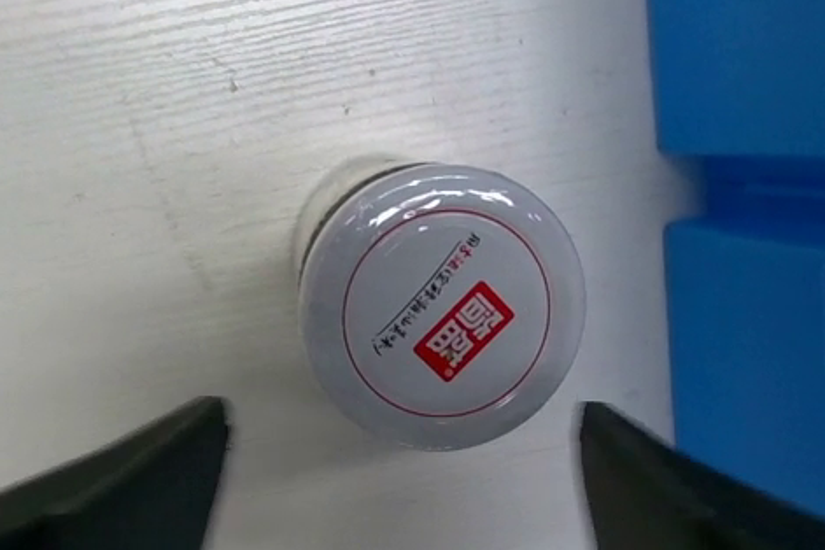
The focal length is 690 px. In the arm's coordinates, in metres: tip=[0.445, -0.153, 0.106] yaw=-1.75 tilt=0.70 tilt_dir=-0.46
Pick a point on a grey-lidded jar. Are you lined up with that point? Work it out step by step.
Grey-lidded jar: at (442, 307)
Where the gripper would land, going straight down: (399, 416)
Gap right in the image ≈ 0.008 m
Gap up in the image ≈ 0.024 m
Image right, in the arm's axes = (cos(yaw), sin(yaw)) = (cos(-1.75), sin(-1.75)) = (-0.178, -0.984)
Image up, in the arm's axes = (-sin(yaw), cos(yaw)) = (0.984, -0.178)
Move = gap right · image right + gap up · image up = 0.008 · (-0.178, -0.984) + 0.024 · (0.984, -0.178) = (0.022, -0.012) m
Goal = tip + move = (0.445, -0.153) + (0.022, -0.012) = (0.467, -0.165) m
Length of the move = √(0.022² + (-0.012)²) = 0.025 m
Lined up (within 0.02 m)? 0.025 ≥ 0.02, so no
